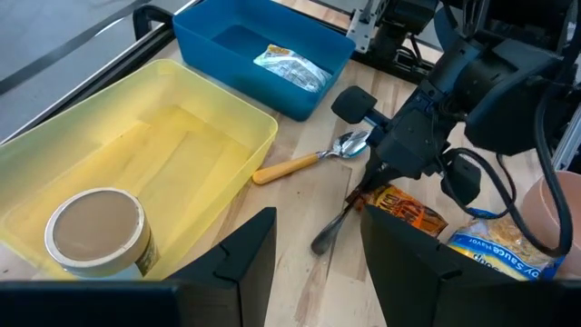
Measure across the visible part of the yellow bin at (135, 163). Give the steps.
Physical size ≈ 19.4 cm
Edge pixels: (57, 116), (204, 233)
Apparent size = √((204 − 57)² + (233 − 116)²) = 188 px
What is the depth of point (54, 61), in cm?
158.7
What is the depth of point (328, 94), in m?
0.522
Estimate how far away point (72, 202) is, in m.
0.201
